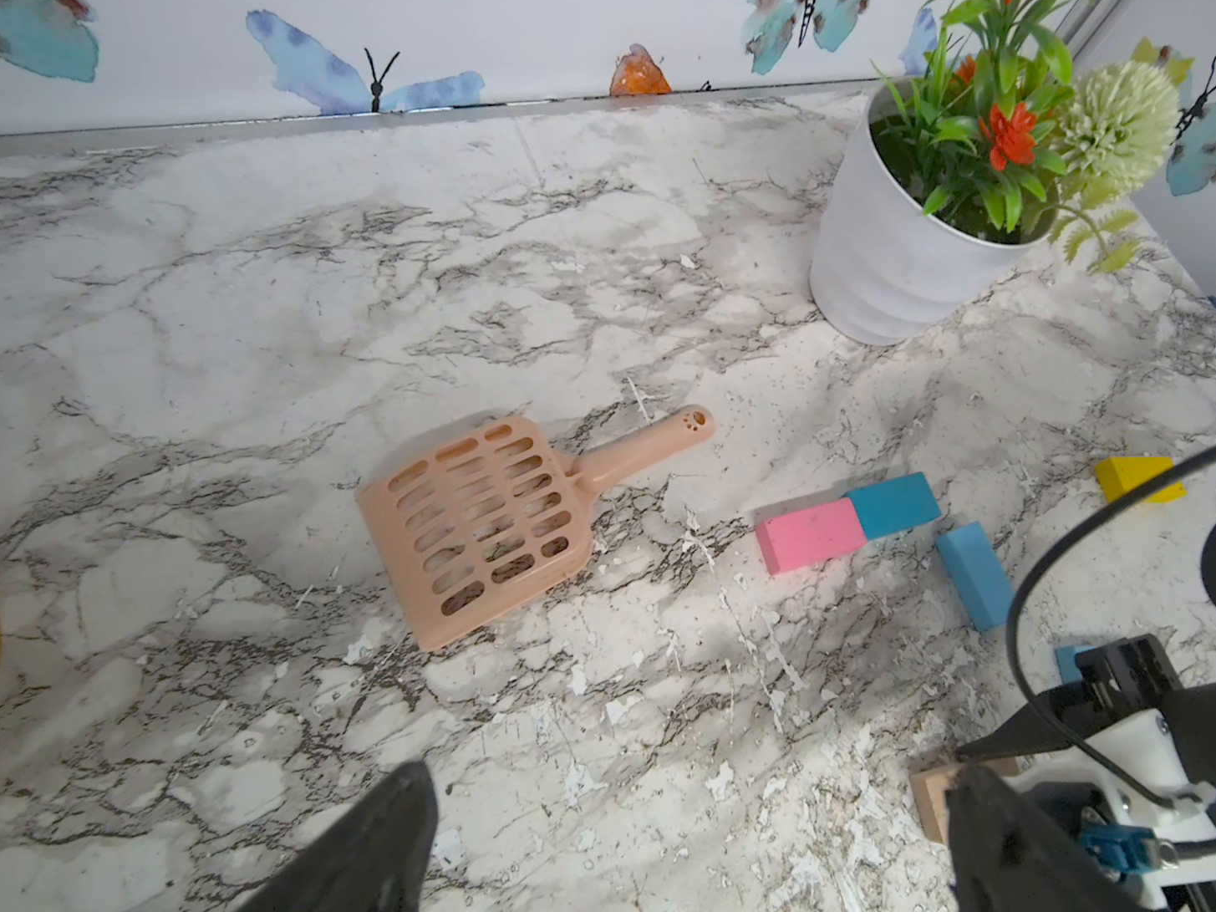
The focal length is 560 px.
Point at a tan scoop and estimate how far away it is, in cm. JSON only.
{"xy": [476, 517], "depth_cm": 27.4}
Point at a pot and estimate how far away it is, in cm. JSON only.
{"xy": [900, 267], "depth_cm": 33.2}
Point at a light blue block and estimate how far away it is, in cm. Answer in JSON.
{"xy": [967, 552], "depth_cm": 34.8}
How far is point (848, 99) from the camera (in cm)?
52.6
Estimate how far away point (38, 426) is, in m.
0.26
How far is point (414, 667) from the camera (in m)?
0.27
